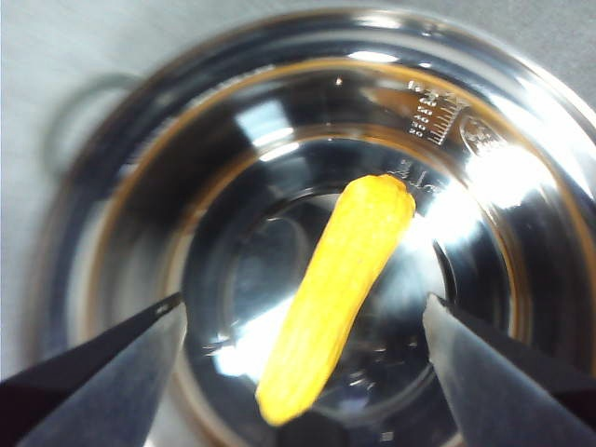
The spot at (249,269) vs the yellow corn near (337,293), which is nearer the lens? The yellow corn near (337,293)
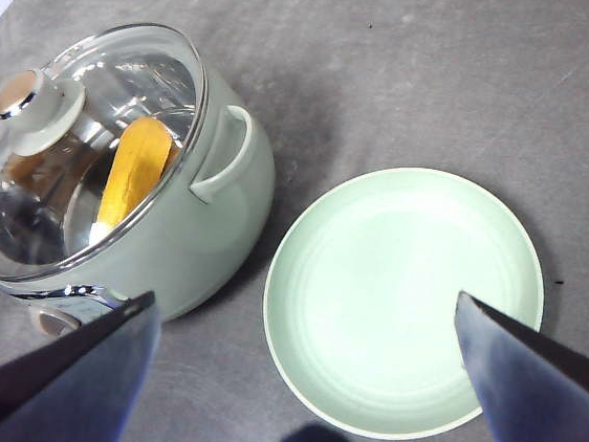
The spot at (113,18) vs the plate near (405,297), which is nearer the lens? The plate near (405,297)
